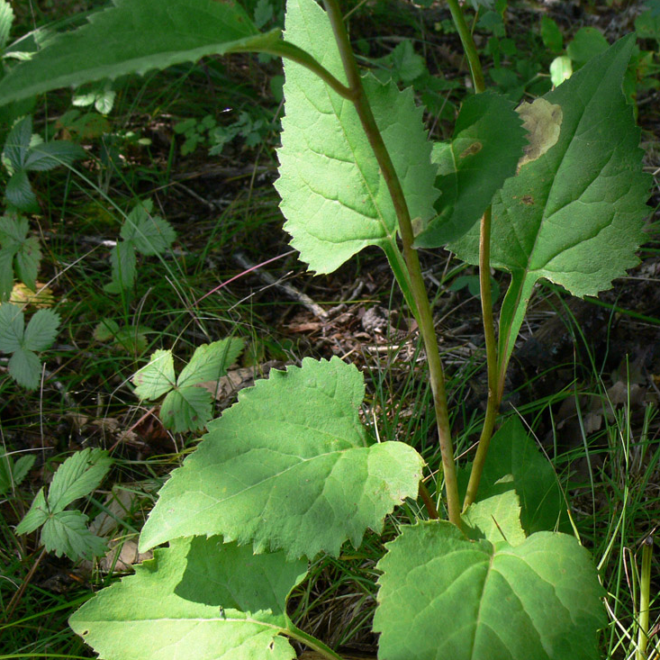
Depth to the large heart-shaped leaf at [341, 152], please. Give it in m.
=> 0.385 m.
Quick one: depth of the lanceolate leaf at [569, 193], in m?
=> 0.405 m.
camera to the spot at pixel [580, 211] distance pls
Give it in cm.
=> 40.3 cm.
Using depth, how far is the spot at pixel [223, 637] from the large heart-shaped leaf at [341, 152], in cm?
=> 20.1 cm.
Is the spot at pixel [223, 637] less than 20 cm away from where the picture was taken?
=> No.
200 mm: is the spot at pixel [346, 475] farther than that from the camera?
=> Yes.
